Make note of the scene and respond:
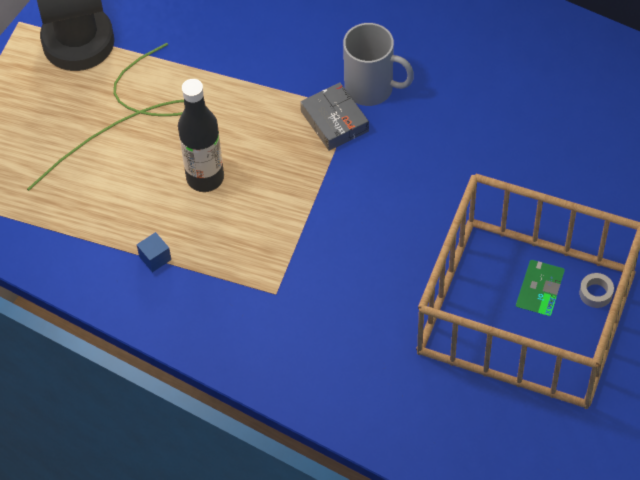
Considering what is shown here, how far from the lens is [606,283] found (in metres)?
2.621

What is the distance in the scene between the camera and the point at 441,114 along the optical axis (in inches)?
110.78

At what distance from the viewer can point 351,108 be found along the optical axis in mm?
2786

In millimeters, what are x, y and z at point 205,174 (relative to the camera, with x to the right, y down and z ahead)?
(-175, -100, 2704)

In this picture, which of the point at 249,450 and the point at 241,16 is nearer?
the point at 249,450

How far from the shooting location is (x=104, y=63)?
9.460ft

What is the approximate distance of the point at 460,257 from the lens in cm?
266.1

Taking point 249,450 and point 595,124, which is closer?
point 249,450

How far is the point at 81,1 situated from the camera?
2.758 meters

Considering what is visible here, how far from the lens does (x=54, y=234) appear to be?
2713mm

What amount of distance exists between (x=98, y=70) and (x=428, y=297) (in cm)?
73.9

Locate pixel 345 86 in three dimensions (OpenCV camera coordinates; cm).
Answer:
(4.1, -24.5, 282.7)

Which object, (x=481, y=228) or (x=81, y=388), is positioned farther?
(x=481, y=228)

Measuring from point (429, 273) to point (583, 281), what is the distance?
0.752 feet

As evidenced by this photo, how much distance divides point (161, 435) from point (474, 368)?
473 mm

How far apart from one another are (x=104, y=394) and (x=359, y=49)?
75.5 centimetres

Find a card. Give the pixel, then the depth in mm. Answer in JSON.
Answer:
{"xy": [540, 287], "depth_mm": 2640}

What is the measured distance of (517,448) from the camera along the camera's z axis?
2.503 m
